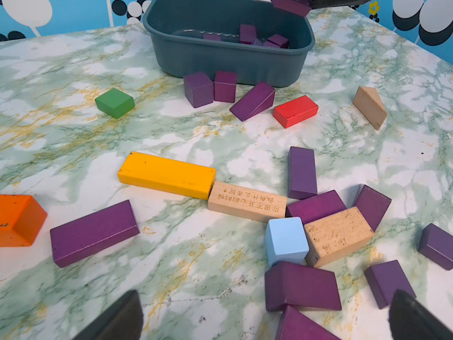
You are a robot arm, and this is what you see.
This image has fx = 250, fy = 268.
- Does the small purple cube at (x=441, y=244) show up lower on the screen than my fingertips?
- No.
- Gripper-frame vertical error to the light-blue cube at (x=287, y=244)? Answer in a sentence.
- The TCP, moving up or down in the gripper's frame to center on the light-blue cube at (x=287, y=244), needs to go 6.5 cm down.
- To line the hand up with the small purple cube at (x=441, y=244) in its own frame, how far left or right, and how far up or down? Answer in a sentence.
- You'd move 17.5 cm to the right and 9.3 cm down.
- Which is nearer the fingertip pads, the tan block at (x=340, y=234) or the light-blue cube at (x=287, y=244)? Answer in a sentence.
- That's the light-blue cube.
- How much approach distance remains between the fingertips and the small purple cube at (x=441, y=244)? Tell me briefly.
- Roughly 12.2 cm ahead of the tips.
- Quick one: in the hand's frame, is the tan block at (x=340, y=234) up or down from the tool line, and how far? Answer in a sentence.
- The up/down offset of the tan block at (x=340, y=234) from the tool axis, in the gripper frame, is 6.8 cm down.
